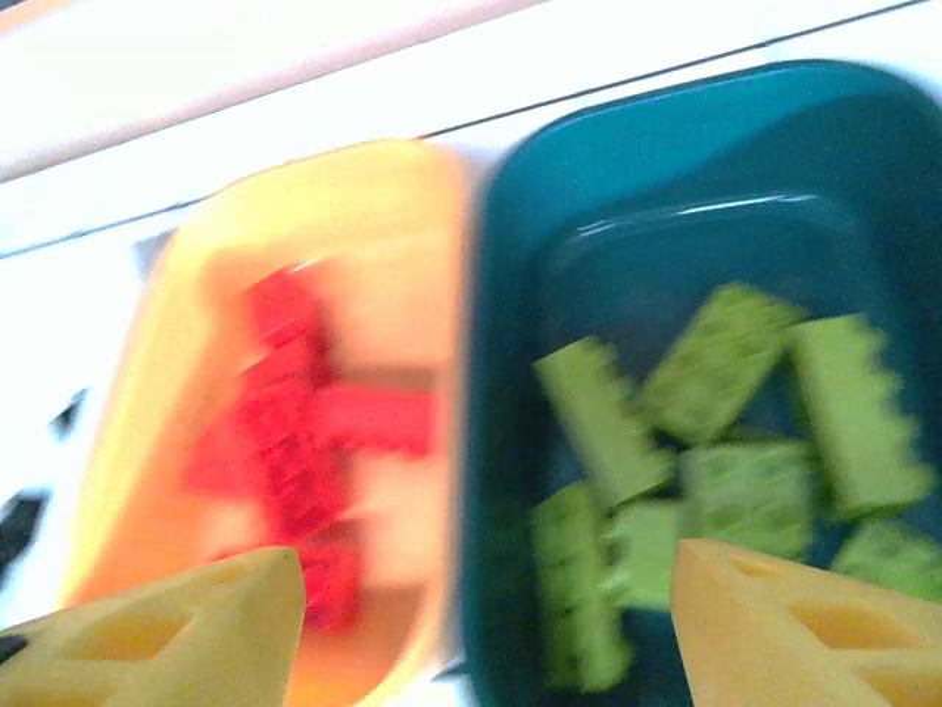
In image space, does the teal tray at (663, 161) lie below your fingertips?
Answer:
No.
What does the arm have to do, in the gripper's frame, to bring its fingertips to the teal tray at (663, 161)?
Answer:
Right by 8.0 cm, then up by 3.8 cm, then forward by 19.3 cm.
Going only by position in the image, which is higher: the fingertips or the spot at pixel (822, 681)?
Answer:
The fingertips.
